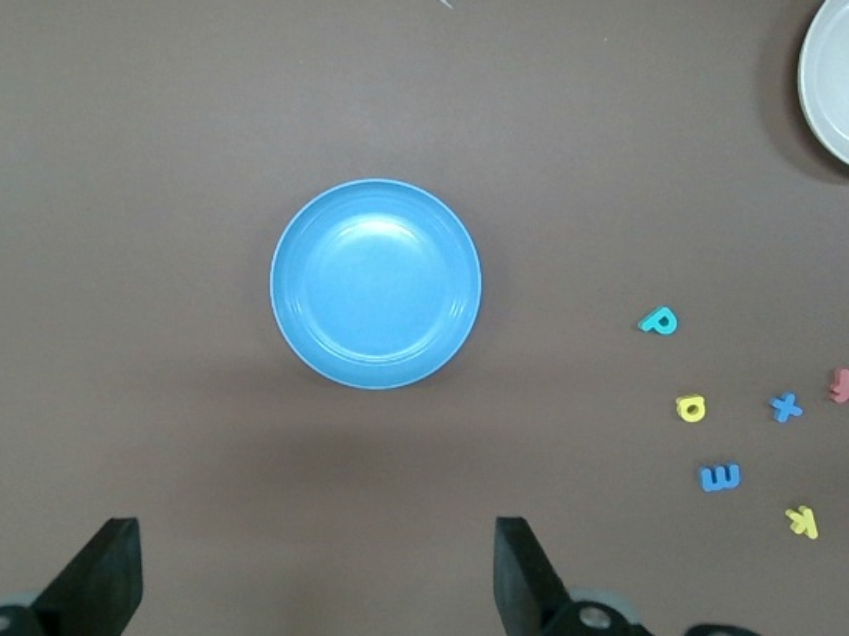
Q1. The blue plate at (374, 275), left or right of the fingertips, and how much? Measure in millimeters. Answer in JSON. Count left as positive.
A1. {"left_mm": -27}

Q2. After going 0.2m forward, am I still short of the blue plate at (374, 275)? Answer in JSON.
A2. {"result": true}

